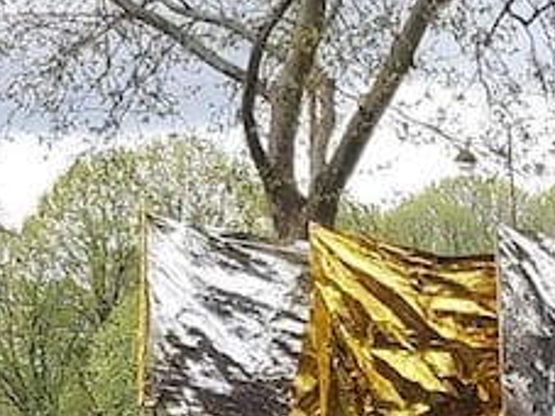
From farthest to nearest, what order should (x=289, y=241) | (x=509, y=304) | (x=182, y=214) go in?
(x=182, y=214) → (x=289, y=241) → (x=509, y=304)

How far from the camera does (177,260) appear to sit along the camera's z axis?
15004 millimetres

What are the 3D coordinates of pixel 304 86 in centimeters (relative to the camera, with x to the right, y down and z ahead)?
(23, -103, 1915)

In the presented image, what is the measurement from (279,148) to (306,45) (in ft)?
2.97

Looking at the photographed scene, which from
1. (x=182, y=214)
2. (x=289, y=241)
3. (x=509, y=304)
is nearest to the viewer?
(x=509, y=304)

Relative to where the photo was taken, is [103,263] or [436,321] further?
[103,263]

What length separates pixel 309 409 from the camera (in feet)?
46.0

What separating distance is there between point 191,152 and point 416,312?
40.6m

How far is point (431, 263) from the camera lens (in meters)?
14.0

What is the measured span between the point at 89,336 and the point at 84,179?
18.0 feet

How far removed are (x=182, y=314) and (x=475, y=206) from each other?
5559 centimetres

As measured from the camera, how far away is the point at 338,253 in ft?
45.5

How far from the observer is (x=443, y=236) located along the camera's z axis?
72.0 m

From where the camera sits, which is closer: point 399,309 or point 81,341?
point 399,309

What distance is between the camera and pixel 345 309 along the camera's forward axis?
13842 mm

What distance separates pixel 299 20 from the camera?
19294 mm

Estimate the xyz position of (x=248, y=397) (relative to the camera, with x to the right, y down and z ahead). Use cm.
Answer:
(-19, 125, 1478)

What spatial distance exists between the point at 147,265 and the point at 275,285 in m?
0.90

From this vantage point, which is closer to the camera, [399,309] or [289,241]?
[399,309]

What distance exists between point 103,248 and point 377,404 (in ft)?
156

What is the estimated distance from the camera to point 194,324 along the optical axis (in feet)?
48.6

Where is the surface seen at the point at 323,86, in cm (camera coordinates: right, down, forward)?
(41, -107, 1980)

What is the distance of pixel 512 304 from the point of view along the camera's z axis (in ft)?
42.6
